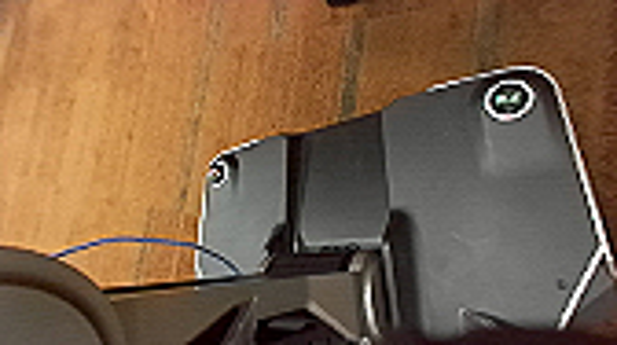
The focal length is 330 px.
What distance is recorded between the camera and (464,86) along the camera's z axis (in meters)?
0.465

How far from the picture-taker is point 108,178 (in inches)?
60.93

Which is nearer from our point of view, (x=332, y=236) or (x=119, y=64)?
(x=332, y=236)

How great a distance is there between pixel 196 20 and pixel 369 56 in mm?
828

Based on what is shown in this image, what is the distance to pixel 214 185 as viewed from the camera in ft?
2.308

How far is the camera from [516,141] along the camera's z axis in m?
0.413

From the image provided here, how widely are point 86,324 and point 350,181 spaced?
1.501ft

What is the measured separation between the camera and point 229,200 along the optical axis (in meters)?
0.674

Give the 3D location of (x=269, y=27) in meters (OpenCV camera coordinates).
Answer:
(-0.120, -0.474, 1.075)

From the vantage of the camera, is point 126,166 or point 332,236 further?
point 126,166

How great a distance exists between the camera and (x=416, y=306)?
0.409 metres

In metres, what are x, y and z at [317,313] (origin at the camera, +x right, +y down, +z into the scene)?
(0.011, 0.143, 0.336)

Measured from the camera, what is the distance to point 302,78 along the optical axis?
965 millimetres

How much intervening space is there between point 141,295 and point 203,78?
116.6 centimetres

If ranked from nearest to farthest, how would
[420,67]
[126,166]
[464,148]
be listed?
[464,148] < [420,67] < [126,166]

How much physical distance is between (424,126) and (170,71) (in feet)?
3.979

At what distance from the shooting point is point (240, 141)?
3.546 feet

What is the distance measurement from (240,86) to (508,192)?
910 millimetres

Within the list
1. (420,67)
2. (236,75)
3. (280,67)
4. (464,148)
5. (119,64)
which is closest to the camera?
(464,148)

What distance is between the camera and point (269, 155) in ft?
2.115

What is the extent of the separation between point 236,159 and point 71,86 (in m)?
1.675

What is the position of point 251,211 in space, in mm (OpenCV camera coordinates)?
(-105, 73, 631)

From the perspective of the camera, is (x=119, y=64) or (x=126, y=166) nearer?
(x=126, y=166)
